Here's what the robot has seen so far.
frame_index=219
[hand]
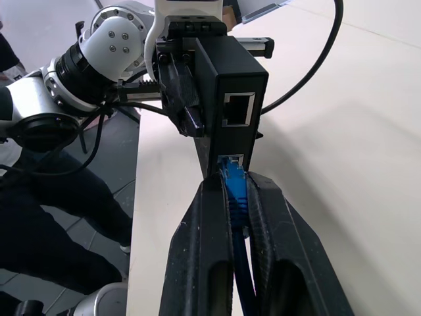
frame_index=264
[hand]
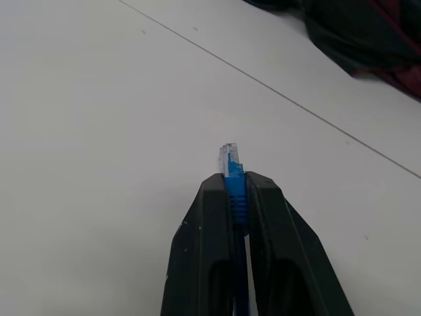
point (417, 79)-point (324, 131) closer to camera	Point (324, 131)
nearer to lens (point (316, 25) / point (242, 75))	Point (242, 75)
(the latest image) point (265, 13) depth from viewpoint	28.2 centimetres
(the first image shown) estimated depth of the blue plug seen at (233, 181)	8.9 centimetres
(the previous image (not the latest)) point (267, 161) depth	27.4 centimetres
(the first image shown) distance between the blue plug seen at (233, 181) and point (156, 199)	22.4 centimetres
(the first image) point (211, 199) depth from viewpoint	7.3 centimetres
